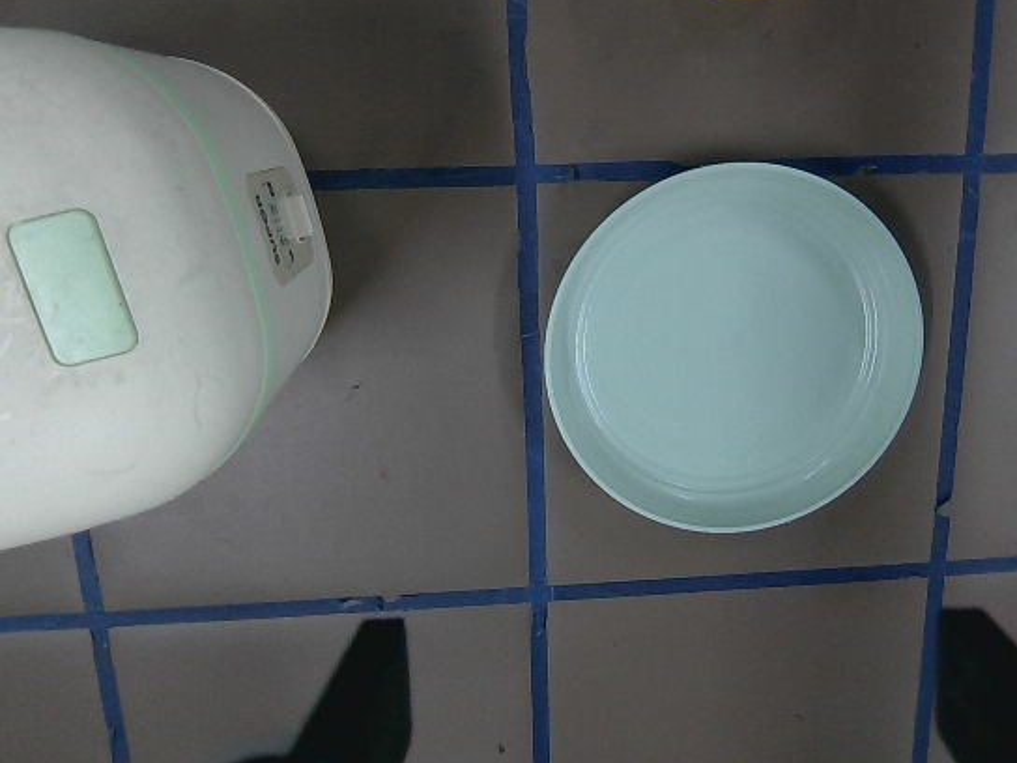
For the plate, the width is 8.0 inches.
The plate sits 18.5 inches from the camera.
